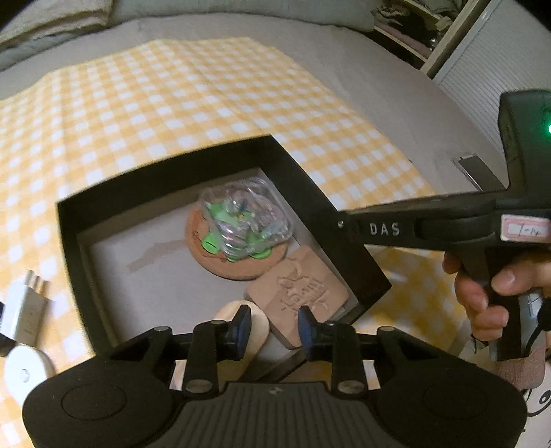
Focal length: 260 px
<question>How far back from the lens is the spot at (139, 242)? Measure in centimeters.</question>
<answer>roughly 20.7 cm</answer>
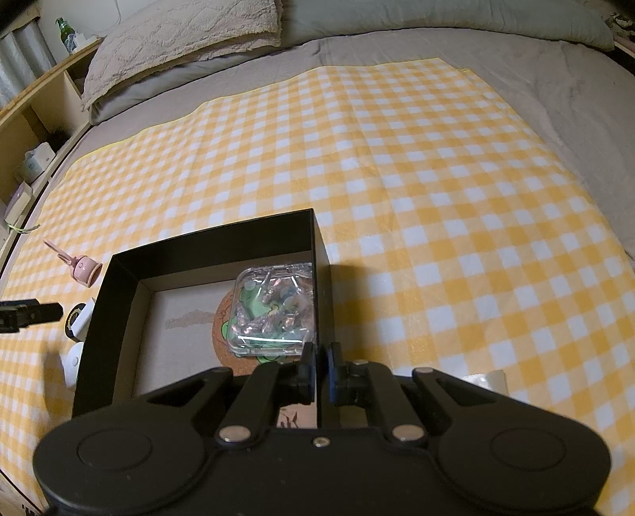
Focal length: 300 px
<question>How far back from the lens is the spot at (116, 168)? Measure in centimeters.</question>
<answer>roughly 47.8 cm</answer>
